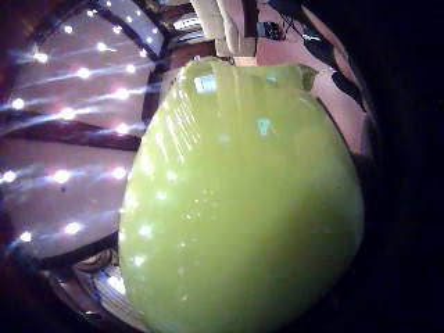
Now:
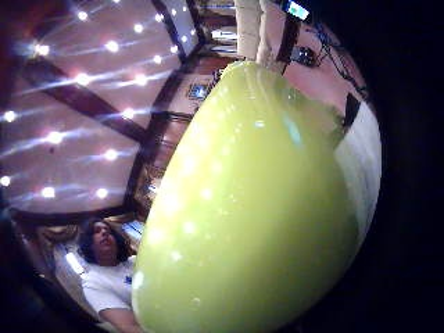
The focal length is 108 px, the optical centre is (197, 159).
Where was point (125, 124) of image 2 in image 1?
[122, 140]
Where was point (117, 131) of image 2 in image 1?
[117, 149]
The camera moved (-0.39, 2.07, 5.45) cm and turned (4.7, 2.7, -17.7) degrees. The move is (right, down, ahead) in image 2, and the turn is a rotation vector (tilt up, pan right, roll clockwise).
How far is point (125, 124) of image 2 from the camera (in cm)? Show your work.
Same point in image 1: (122, 140)
Lens distortion: too large to triangulate
Depth ~ 313.8 cm
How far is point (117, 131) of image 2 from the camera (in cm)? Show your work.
Same point in image 1: (117, 149)
Lens distortion: too large to triangulate
Depth ~ 294.3 cm
